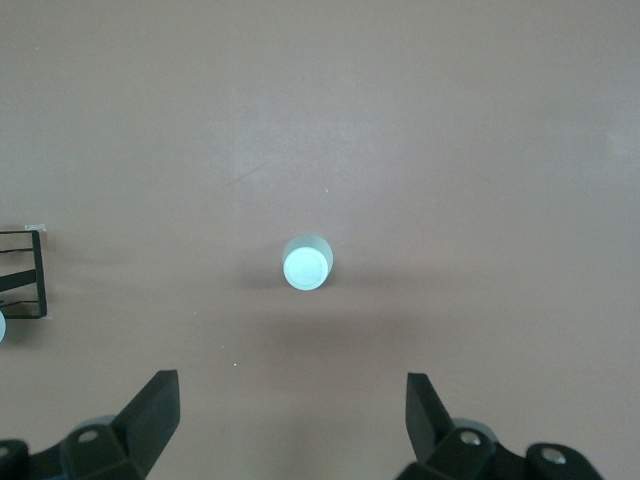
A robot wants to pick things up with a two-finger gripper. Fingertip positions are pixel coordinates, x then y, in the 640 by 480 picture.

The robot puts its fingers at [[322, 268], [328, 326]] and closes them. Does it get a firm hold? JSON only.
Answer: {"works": false, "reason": "finger_hits_object"}

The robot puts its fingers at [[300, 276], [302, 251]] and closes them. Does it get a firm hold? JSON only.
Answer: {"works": false, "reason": "too_narrow"}

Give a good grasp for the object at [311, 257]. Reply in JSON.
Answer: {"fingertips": [[278, 256], [335, 267]]}

